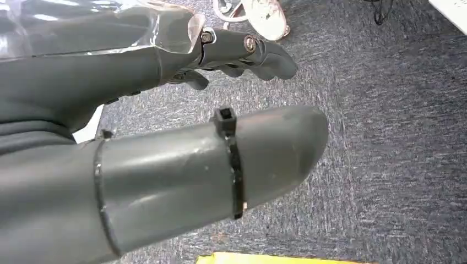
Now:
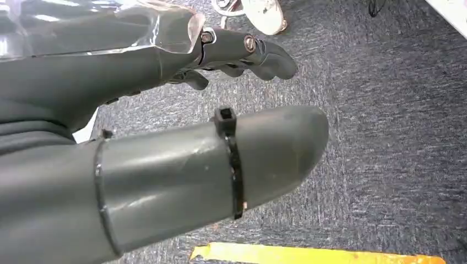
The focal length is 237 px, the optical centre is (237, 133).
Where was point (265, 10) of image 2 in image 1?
[267, 16]
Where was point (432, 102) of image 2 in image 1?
[441, 108]
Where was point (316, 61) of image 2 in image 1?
[320, 67]
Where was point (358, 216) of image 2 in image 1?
[366, 226]
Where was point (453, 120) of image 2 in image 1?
[463, 126]
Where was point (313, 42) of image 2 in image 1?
[317, 47]
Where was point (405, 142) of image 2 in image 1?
[414, 149]
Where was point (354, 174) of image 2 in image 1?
[361, 182]
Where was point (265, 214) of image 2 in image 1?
[270, 224]
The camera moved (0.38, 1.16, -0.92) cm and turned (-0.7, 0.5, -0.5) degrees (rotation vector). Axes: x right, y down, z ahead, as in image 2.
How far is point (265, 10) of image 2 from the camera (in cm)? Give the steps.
In image 1: (267, 16)
Lens distortion: small
Corrected for the turn = (267, 16) rotated by (0.7, -0.5, 0.5) degrees = (266, 13)
Shift in y = 13 - 10 = 3 px, too small to triangulate
Estimated depth ≈ 63.5 cm
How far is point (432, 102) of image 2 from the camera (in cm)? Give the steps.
In image 1: (441, 108)
Lens distortion: small
Corrected for the turn = (441, 108) rotated by (0.7, -0.5, 0.5) degrees = (438, 107)
Shift in x = 438 - 432 = 6 px, too small to triangulate
Estimated depth ≈ 48.1 cm
